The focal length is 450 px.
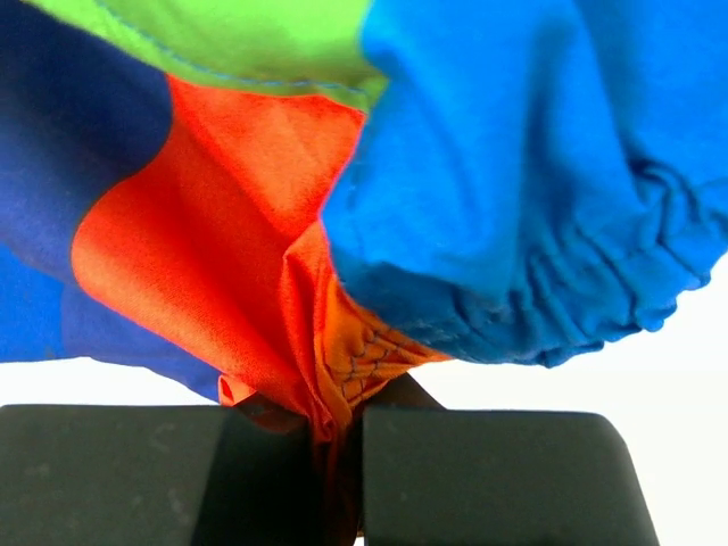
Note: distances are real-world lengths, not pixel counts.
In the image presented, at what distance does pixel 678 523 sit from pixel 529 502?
0.186 metres

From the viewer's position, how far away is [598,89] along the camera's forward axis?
0.074m

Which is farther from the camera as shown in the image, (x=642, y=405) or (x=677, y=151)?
(x=642, y=405)

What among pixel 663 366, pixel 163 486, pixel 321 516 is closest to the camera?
pixel 163 486

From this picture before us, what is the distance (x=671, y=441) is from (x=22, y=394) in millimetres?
371

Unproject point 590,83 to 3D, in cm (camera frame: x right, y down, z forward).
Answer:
(3.6, -3.1, 7.4)

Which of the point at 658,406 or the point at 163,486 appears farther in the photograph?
the point at 658,406

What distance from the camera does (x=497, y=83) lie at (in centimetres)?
7.3

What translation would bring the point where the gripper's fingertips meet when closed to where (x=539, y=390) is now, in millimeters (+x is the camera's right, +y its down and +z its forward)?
(65, 24, 9)

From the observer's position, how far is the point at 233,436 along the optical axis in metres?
0.037

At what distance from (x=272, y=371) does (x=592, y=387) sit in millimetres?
111

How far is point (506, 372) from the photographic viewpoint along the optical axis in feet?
0.524

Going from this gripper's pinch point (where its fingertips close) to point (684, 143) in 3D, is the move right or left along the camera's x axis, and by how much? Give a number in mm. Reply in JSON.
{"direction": "right", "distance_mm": 58}

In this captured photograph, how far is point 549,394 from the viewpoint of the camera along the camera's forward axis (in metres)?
0.157

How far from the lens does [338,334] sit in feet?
0.287

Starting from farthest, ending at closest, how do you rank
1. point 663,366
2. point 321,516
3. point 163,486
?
point 663,366 > point 321,516 > point 163,486

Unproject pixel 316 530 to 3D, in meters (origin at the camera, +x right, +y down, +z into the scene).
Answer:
(-0.010, 0.044, 0.075)

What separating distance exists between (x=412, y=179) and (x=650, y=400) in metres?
0.121

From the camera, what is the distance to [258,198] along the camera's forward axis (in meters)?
0.124

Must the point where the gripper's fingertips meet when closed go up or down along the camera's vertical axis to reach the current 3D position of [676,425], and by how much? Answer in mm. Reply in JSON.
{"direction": "down", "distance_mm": 32}

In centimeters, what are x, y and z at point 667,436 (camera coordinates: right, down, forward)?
(9.8, 5.6, 14.8)

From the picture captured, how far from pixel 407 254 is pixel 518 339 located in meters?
0.030

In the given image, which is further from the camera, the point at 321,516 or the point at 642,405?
the point at 642,405

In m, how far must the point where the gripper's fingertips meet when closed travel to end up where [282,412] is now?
0.074

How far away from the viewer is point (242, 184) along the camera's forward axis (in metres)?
0.125

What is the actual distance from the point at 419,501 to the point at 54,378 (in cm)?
32.5

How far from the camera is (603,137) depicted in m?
0.075
